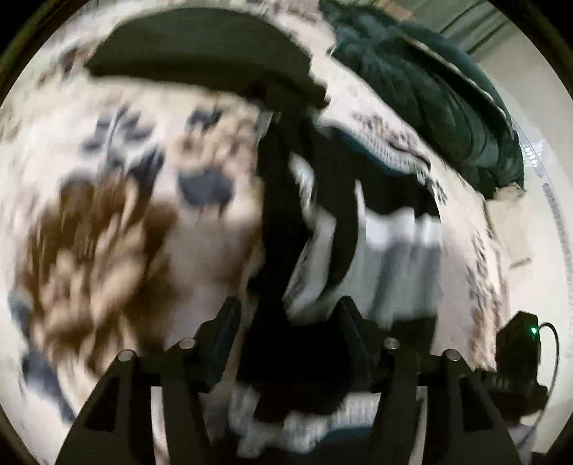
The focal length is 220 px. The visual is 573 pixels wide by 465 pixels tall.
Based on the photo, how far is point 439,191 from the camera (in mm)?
357

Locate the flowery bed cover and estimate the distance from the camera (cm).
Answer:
[107, 179], 12.5 cm

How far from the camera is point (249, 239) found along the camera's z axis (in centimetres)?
16.2

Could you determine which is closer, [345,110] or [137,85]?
[137,85]

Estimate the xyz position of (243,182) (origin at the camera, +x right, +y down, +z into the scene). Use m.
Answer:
(-0.038, -0.046, 0.177)

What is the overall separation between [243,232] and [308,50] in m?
0.450

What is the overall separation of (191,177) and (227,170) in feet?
0.105

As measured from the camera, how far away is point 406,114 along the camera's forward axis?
1.220 ft

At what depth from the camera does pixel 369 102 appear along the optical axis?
350 mm

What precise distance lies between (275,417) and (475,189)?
78.0cm

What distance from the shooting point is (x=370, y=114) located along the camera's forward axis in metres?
0.332

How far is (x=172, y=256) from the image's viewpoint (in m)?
0.134

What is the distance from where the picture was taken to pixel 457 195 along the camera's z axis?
0.413 metres

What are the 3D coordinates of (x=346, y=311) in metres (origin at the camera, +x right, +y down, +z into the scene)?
(0.028, 0.037, 0.102)

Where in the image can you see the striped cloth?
[398, 250]

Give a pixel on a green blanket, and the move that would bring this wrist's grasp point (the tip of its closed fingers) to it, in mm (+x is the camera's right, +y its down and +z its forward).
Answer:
(430, 89), offset (306, -354, 190)

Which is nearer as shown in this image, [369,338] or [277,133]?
[369,338]

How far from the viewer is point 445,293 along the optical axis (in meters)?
0.261

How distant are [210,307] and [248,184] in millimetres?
102

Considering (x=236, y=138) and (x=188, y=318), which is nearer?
(x=188, y=318)
